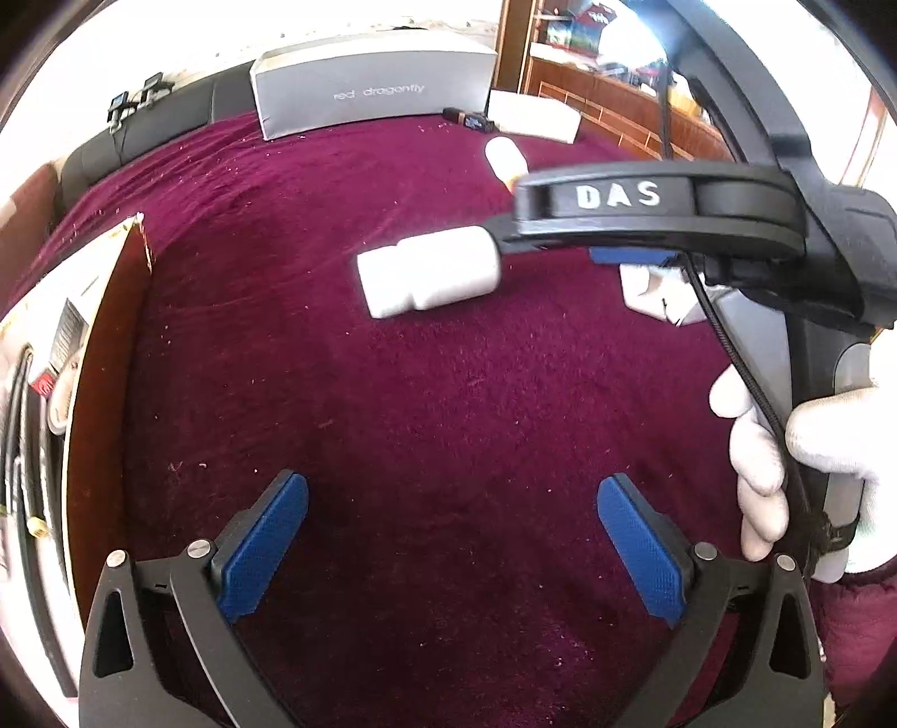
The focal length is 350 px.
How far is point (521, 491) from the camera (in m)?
0.116
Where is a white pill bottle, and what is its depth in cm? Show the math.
Position in the image: (429, 272)
Opposite edges: (361, 286), (500, 255)
Size in the image = sqrt((500 - 361)**2 + (286 - 255)**2) = 142 px
Actual size ~ 6.1 cm
Distance = focal length * actual size / size in the image = 350 * 6.1 / 142 = 15.0 cm
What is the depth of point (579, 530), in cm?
10.9
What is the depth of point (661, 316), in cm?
17.4
